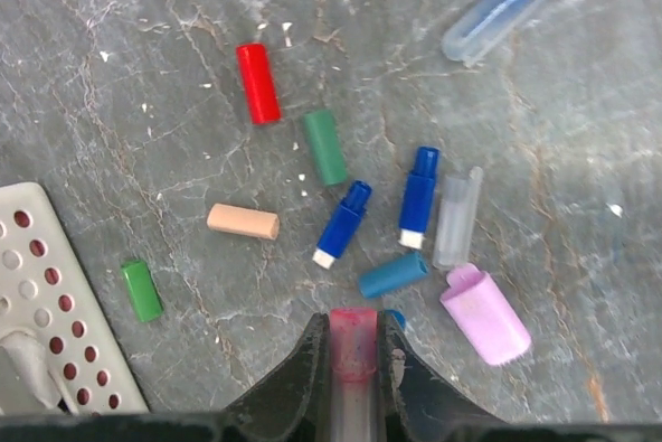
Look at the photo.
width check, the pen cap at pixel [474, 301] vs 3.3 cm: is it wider No.
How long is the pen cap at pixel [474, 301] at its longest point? About 4.6 cm.
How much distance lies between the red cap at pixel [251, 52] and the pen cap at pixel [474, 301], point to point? About 13.5 cm.
